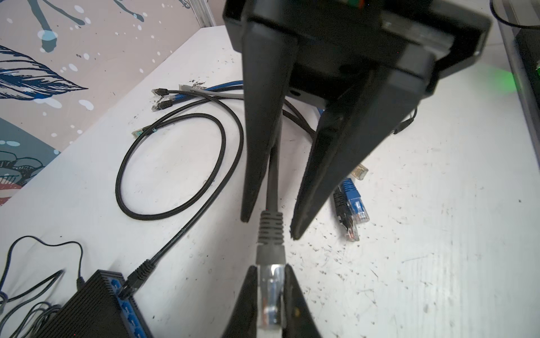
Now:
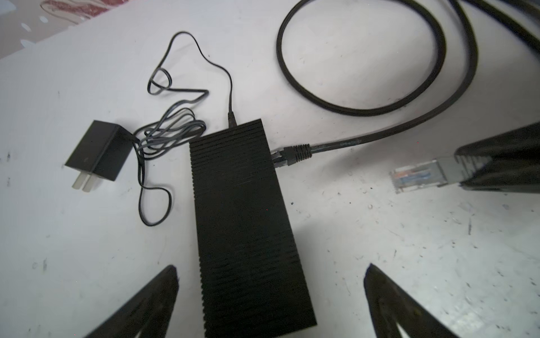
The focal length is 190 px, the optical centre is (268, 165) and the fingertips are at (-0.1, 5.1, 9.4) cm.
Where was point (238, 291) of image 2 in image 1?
out of view
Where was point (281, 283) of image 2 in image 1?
out of view
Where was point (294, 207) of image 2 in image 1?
[155, 320]
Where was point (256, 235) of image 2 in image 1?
out of view
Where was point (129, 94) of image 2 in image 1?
out of view
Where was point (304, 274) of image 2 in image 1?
out of view
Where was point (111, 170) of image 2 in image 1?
out of view
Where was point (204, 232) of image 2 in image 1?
out of view
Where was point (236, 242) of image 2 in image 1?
out of view
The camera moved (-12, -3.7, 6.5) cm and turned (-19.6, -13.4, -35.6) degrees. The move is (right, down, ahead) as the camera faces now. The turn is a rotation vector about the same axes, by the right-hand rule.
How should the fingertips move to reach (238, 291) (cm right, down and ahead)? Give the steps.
In image 1: out of view, so can't triangulate
Estimated depth ~ 11.7 cm
Right of the camera ~ -1.9 cm
Down from the camera ~ 7.3 cm
Offset = (right, down, depth) - fingertips = (-1.9, 7.3, 11.7) - (-0.1, 5.1, 9.4) = (-1.8, 2.2, 2.3) cm
Between the fingers? no
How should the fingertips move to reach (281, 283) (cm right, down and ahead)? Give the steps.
In image 1: out of view, so can't triangulate
Estimated depth ~ 11.6 cm
Right of the camera ~ 0.8 cm
Down from the camera ~ 6.8 cm
Offset = (right, down, depth) - fingertips = (0.8, 6.8, 11.6) - (-0.1, 5.1, 9.4) = (0.9, 1.7, 2.2) cm
Between the fingers? no
